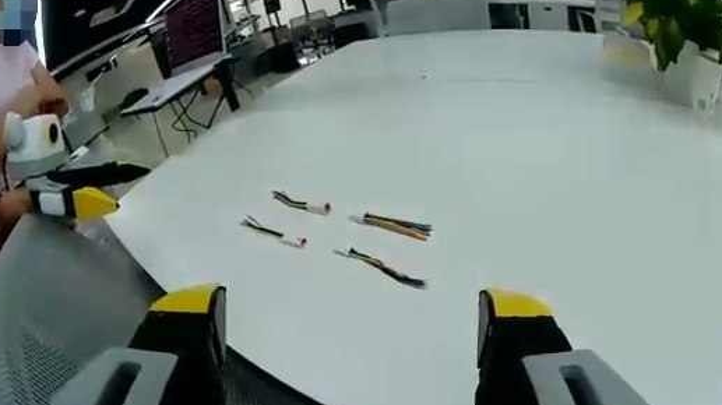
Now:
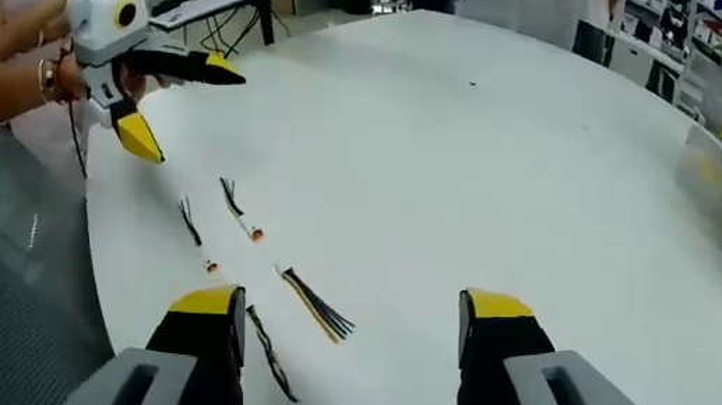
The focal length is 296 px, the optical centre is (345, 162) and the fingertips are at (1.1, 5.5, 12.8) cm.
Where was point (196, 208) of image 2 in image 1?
[261, 217]
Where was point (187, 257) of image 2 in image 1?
[275, 246]
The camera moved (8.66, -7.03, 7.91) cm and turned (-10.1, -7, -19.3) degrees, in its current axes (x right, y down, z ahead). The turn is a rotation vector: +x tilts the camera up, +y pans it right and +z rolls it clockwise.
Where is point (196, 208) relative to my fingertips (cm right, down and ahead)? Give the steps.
Match in image 1: (261, 217)
Lens distortion: too large to triangulate
Depth by eye ≈ 27.0 cm
Right of the camera ≈ -15.1 cm
Down from the camera ≈ 4.7 cm
From the fingertips = (right, down, depth) − fingertips = (-15.1, 4.7, 27.0) − (1.1, 5.5, 12.8) = (-16.2, -0.8, 14.2) cm
Between the fingers? no
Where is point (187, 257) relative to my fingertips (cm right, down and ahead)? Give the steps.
Match in image 1: (275, 246)
Lens distortion: too large to triangulate
Depth by eye ≈ 22.4 cm
Right of the camera ≈ -13.9 cm
Down from the camera ≈ 8.4 cm
From the fingertips = (right, down, depth) − fingertips = (-13.9, 8.4, 22.4) − (1.1, 5.5, 12.8) = (-15.0, 2.9, 9.6) cm
Between the fingers? no
